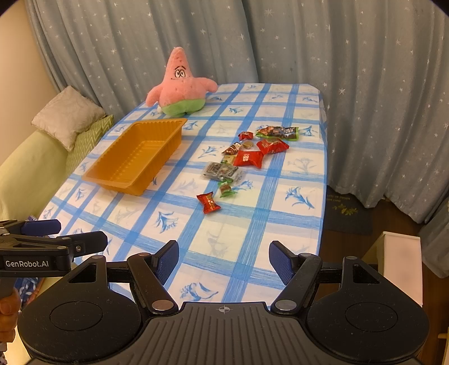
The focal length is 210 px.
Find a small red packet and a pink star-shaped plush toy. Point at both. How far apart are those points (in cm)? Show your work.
Small red packet: pixel (208, 202), depth ≈ 39.0 cm
Pink star-shaped plush toy: pixel (182, 87), depth ≈ 60.1 cm
Offset in the image plane ≈ 37.1 cm
Depth offset = 60.1 - 39.0 = 21.1 cm
Straight-line distance = √(offset in the image plane² + depth offset²) = √(37.1² + 21.1²) = 42.7 cm
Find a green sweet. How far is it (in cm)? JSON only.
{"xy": [226, 189], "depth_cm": 40.7}
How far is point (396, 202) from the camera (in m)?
1.010
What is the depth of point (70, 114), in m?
1.061
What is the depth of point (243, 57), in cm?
72.2
